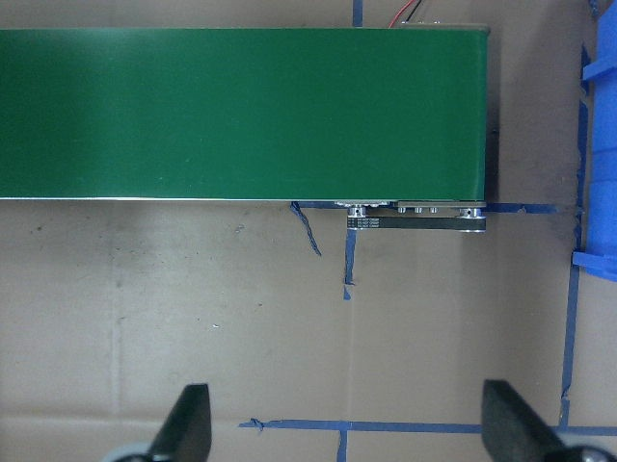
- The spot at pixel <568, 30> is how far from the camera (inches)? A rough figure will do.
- 18 in
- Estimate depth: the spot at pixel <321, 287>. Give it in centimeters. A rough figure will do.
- 48 cm
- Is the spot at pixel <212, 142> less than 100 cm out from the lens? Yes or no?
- yes
